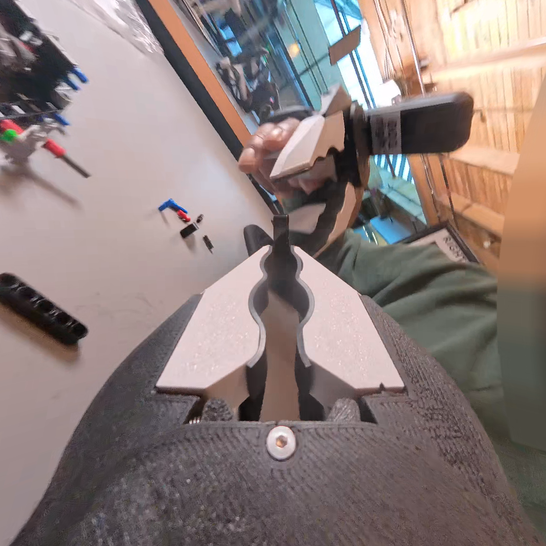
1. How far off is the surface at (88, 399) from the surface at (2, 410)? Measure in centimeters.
2.7 centimeters
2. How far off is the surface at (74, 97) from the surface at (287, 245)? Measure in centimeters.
22.2 centimeters
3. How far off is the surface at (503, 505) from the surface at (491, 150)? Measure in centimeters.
533.2 centimeters
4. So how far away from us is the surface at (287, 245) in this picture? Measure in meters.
0.144 meters
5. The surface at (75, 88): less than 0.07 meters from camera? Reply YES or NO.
NO
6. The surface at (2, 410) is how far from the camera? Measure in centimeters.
9.2 centimeters
